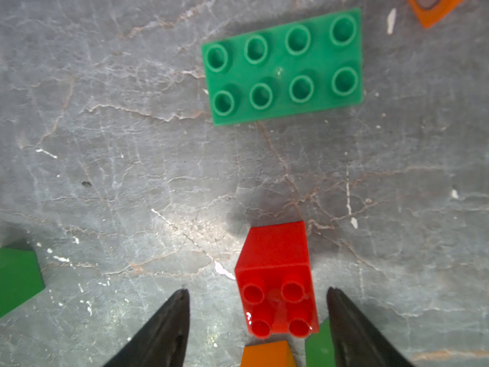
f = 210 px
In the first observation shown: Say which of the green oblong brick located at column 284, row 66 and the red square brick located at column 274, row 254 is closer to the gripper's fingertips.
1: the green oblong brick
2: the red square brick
2
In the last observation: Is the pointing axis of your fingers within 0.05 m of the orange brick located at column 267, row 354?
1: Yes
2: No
2
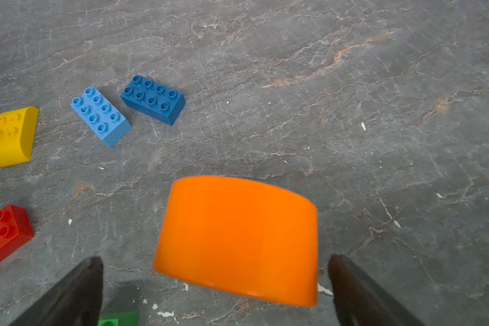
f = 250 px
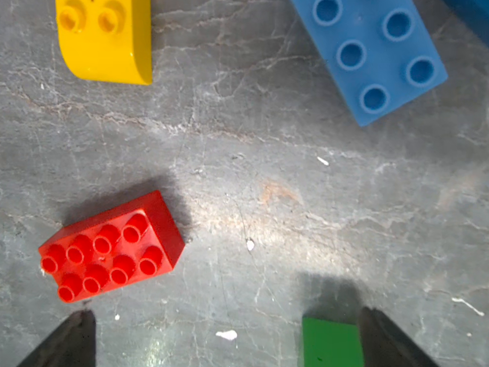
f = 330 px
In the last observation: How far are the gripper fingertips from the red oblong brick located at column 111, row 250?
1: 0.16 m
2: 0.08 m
2
